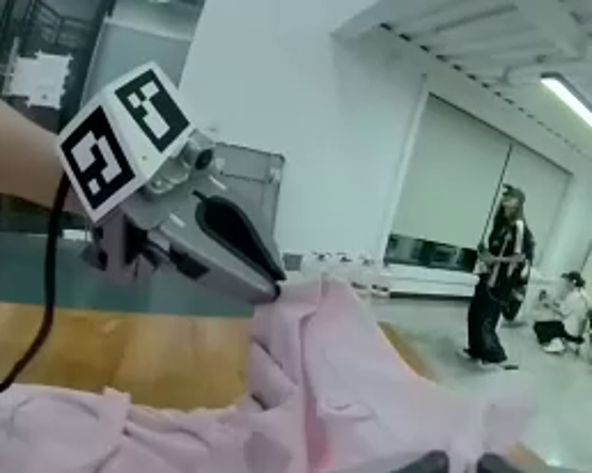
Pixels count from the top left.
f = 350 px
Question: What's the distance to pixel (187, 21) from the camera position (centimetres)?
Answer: Approximately 337.0 cm.

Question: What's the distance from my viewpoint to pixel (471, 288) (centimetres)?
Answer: Depth: 457.1 cm.

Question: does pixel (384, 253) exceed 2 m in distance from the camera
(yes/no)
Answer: Yes

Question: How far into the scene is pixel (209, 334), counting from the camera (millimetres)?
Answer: Roughly 643 mm.

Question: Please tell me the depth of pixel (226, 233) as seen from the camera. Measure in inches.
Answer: Depth: 12.9 in.

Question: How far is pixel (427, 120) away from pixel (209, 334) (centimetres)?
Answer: Just about 406.5 cm.

